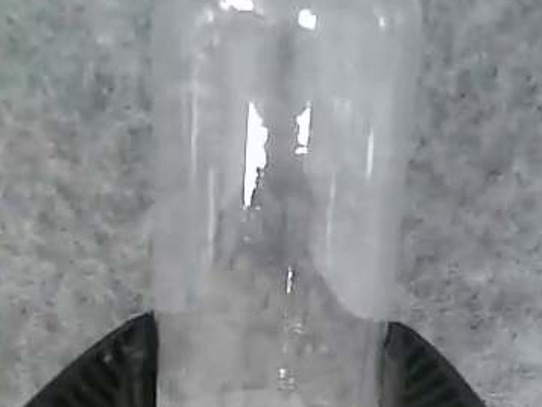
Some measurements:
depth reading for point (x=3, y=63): 0.125 m.
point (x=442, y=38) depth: 0.133 m.
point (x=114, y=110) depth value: 0.130 m.
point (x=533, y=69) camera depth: 0.137 m.
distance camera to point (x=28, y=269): 0.136 m.
